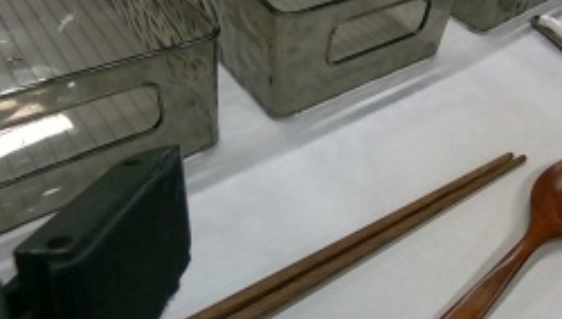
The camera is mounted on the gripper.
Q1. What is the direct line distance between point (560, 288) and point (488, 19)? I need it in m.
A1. 0.231

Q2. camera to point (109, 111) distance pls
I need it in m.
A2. 0.299

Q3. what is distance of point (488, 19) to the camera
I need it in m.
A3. 0.375

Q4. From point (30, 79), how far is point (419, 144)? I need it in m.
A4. 0.241

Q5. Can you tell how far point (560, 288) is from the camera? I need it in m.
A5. 0.232

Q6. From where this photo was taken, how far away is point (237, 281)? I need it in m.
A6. 0.233

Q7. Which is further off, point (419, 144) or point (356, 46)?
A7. point (356, 46)

